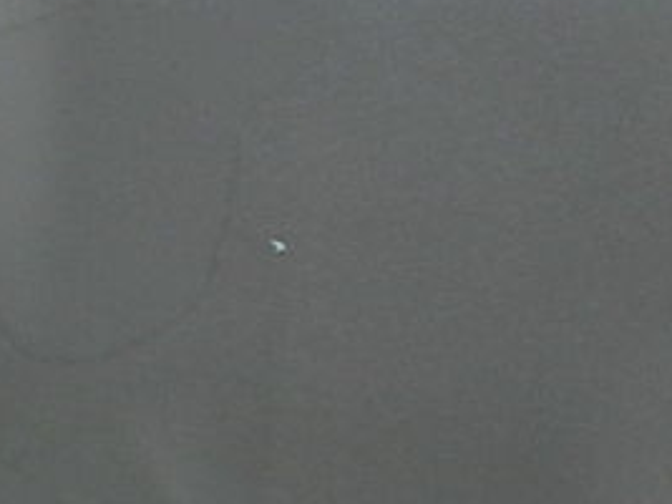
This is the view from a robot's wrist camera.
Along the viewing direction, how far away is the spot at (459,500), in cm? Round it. 23 centimeters.
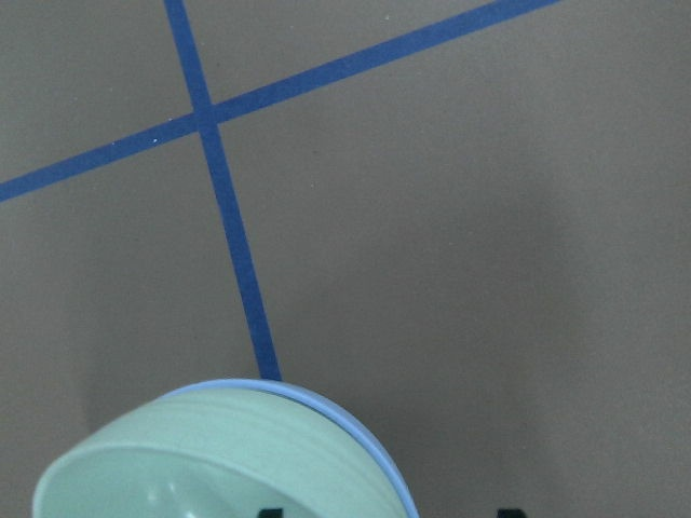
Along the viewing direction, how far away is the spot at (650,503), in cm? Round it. 20 centimeters.
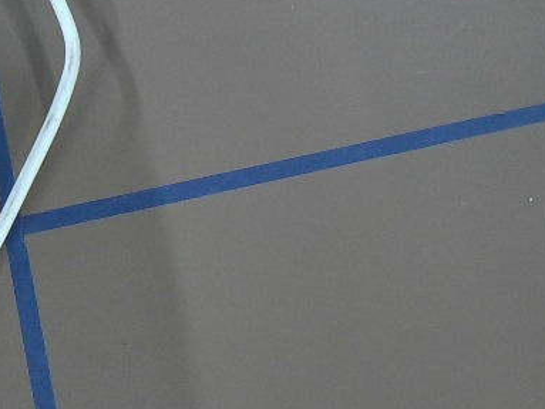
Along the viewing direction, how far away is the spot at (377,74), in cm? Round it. 36 centimeters.
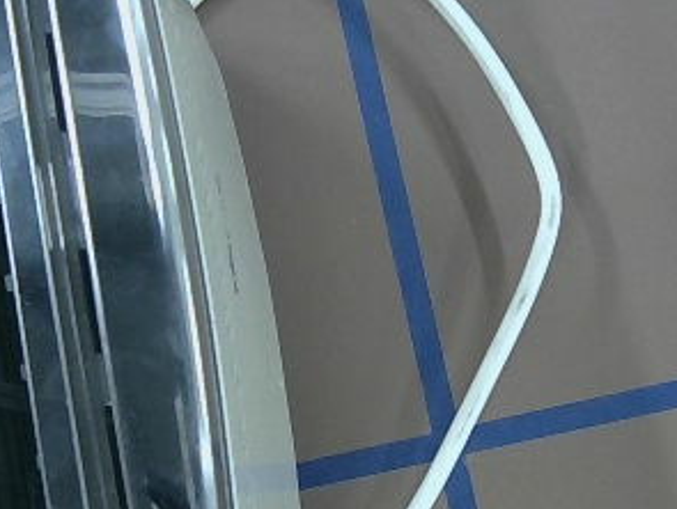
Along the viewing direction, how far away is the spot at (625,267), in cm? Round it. 39 centimeters.
